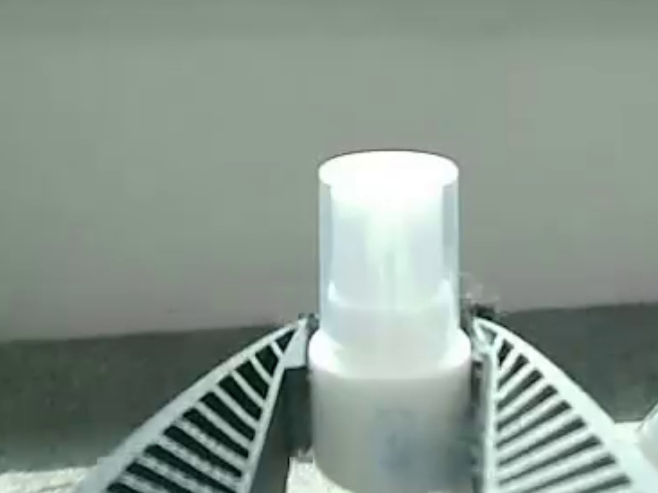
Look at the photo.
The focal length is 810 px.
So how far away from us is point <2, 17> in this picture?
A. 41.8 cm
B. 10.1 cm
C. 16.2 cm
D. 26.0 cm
A.

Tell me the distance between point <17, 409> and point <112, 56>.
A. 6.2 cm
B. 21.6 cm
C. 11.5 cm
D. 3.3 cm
B.

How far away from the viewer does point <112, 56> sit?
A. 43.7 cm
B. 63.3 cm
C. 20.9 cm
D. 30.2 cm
A.

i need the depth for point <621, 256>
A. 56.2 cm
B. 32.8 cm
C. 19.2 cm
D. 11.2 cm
A.

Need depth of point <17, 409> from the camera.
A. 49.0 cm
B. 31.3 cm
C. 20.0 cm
A.

